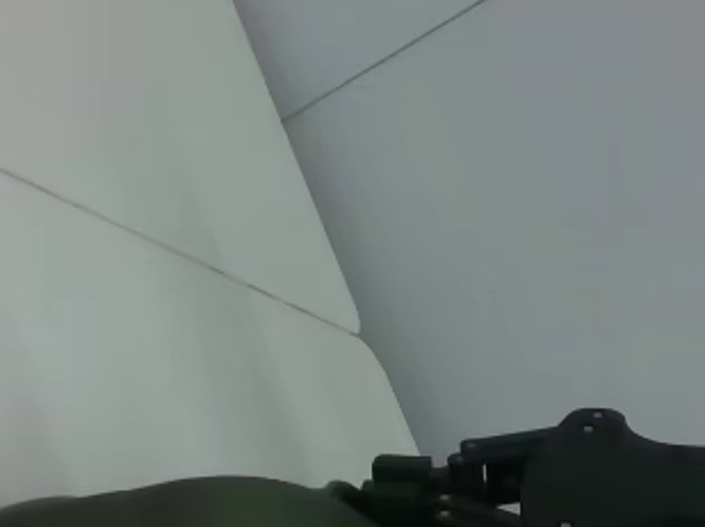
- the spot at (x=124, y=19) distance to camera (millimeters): 757
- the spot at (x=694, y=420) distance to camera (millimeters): 828
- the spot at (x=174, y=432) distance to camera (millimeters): 563
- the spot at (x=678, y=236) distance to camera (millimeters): 847
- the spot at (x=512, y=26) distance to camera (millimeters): 902
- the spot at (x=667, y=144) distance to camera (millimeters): 857
